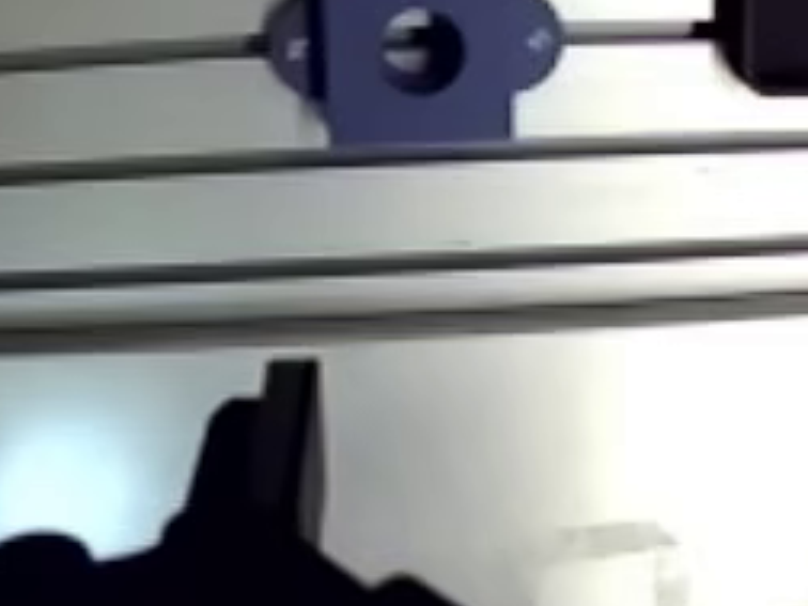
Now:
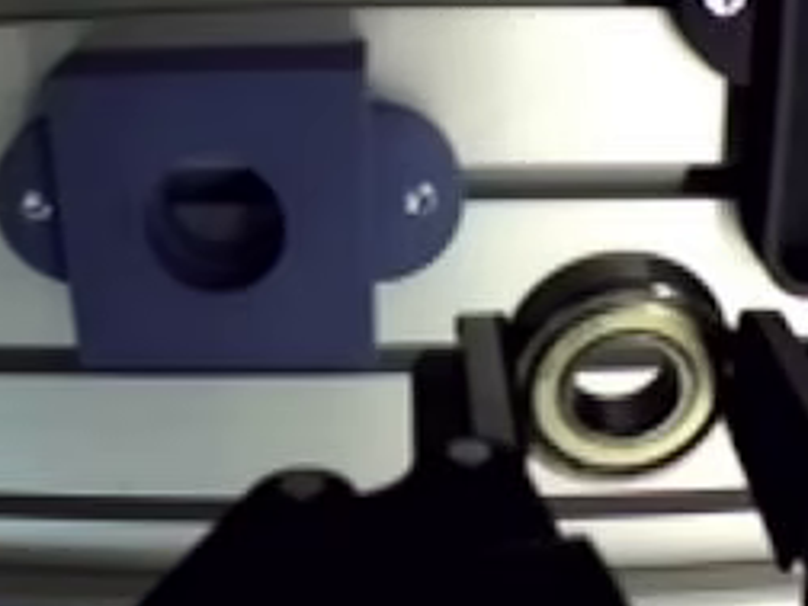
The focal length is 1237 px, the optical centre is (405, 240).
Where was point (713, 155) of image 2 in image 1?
[707, 13]
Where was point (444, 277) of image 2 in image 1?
[552, 90]
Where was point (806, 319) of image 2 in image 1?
[772, 116]
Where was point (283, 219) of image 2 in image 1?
[463, 50]
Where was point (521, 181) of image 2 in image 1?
[593, 31]
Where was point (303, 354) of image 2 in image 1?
[472, 137]
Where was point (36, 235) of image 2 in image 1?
[297, 68]
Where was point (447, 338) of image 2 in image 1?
[550, 134]
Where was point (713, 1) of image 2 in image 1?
out of view
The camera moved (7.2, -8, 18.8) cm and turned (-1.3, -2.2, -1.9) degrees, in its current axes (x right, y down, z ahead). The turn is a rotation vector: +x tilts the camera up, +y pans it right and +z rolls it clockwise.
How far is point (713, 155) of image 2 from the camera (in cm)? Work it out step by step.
In image 1: (707, 13)
Lens distortion: too large to triangulate
Depth ≈ 30.6 cm
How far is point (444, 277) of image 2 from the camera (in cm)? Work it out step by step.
In image 1: (552, 90)
Lens distortion: small
Corrected for the turn = (552, 90) rotated by (1.3, 2.2, 1.9) degrees = (606, 66)
Disparity in y = 66 − 277 = -211 px
Pixels from centre = 66 − 240 = -174 px
Depth = (focal length × move down − pixels from centre × move ahead) ÷ disparity = (1237 × (-8) − (-174) × 18.8) ÷ (-211) = (-9896 − (-3271.2)) ÷ (-211) = -6624.8 ÷ (-211) = 31.4 cm
